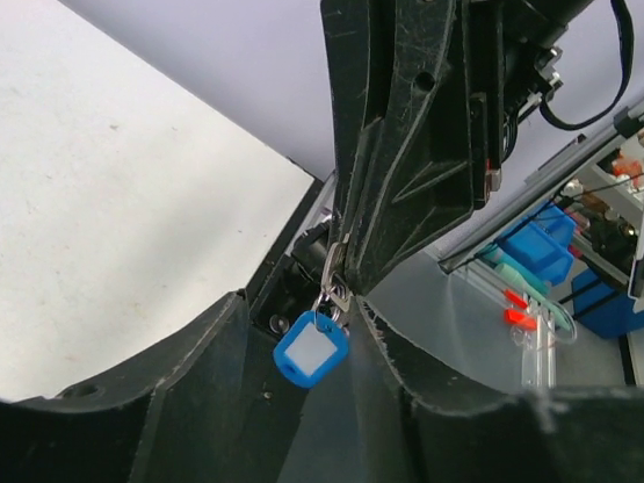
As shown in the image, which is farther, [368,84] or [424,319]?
[424,319]

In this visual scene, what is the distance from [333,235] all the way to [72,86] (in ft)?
2.370

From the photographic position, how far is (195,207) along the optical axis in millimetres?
705

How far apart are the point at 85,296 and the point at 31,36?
482 millimetres

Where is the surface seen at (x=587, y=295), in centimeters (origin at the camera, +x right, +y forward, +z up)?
(136.1, 234.6, -27.7)

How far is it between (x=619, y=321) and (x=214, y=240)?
2.641 metres

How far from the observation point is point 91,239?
0.594m

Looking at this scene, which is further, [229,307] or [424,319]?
[424,319]

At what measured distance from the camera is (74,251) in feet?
1.887

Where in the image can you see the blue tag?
(311,351)

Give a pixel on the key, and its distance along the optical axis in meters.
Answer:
[330, 268], 0.166 meters

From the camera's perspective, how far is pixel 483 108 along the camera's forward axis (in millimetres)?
192

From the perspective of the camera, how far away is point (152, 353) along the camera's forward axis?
9.4 cm

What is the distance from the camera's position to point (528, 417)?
3.3 centimetres

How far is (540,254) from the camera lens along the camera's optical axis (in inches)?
43.57

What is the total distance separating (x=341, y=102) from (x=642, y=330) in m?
3.091

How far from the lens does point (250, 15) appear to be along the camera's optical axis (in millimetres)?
782

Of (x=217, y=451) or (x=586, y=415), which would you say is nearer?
(x=586, y=415)

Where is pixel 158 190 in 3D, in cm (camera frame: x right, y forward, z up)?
(-24.8, 68.7, 7.6)
